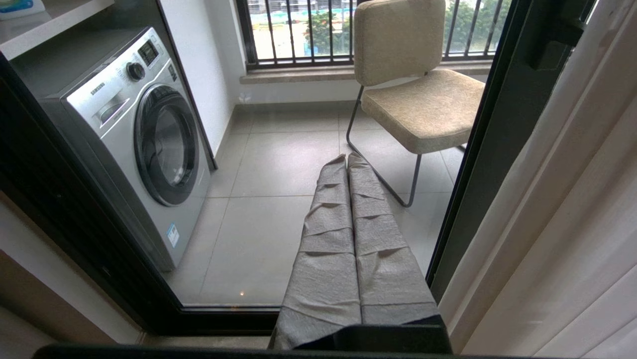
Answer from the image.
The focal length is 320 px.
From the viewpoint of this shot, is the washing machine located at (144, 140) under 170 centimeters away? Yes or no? yes
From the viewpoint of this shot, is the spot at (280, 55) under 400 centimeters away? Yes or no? yes
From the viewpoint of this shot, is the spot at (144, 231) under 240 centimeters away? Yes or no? yes
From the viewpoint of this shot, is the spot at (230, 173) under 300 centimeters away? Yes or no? yes
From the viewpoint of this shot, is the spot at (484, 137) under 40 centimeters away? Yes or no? no
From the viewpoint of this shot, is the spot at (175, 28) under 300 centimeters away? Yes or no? yes
